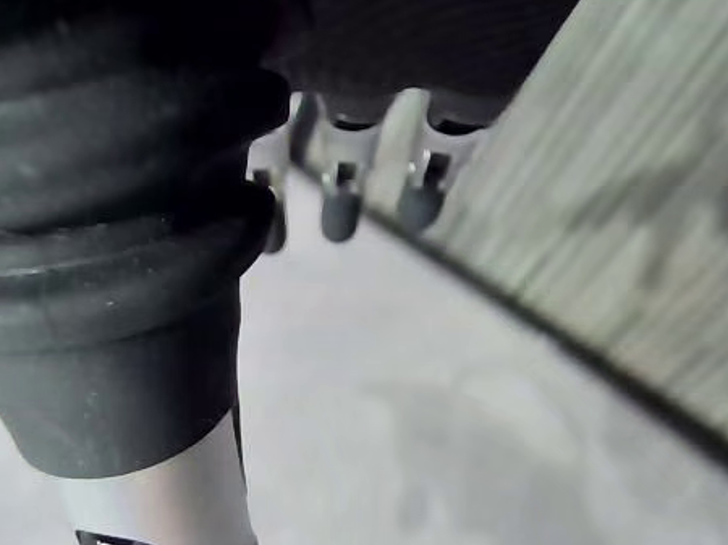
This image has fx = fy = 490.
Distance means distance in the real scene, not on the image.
Straight-line distance, pixel x=609, y=468 to pixel x=222, y=508: 49.9 cm.
Relative to the camera, pixel x=329, y=364 is deeper than pixel x=222, y=508 by 36.5 cm.
Relative to the camera, pixel x=138, y=112 sits at a depth of 4.6 cm.
Looking through the camera, pixel x=613, y=498 is about 45.0 cm away.
Pixel x=675, y=29 appears at a camera distance of 50.0 cm.
Between pixel x=609, y=468 and pixel x=589, y=118, the one more in the foreground is pixel x=609, y=468.
As the crow flies, pixel x=675, y=29 to pixel x=329, y=364 is 45.2 cm.
